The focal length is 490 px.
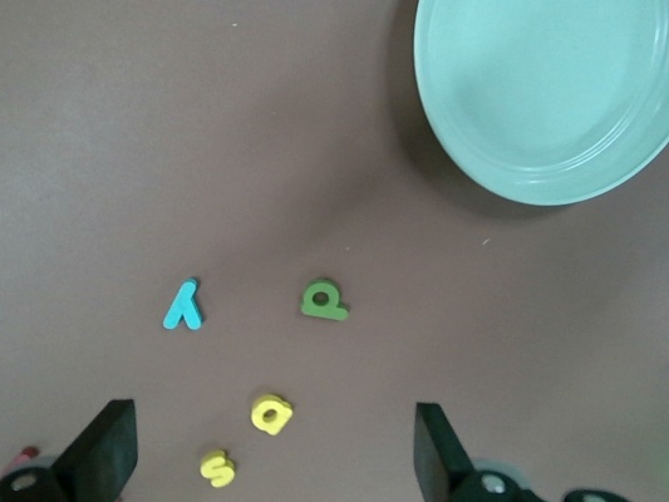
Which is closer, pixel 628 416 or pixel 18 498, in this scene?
pixel 18 498

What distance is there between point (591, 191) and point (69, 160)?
0.33 metres

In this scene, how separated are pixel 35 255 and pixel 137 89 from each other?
0.390 ft

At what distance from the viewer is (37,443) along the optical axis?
0.32m

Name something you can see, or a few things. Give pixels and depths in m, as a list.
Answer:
- green plate (560, 60): 0.315 m

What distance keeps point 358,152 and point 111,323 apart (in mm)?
193

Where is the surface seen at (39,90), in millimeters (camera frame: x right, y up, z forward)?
(-167, 91, 263)

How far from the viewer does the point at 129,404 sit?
5.65 inches

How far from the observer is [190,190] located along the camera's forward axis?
0.968ft

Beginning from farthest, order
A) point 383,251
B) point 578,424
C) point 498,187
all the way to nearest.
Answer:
point 578,424
point 383,251
point 498,187

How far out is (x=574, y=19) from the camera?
0.31 metres

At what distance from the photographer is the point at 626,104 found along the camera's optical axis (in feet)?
1.09

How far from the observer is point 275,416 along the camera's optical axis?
1.137 feet

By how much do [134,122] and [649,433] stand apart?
1.553 ft

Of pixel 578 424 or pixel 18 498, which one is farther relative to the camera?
pixel 578 424

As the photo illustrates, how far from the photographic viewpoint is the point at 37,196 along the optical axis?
0.912ft

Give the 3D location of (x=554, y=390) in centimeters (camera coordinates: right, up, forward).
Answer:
(17.4, -11.1, 39.5)

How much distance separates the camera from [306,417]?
0.36 metres
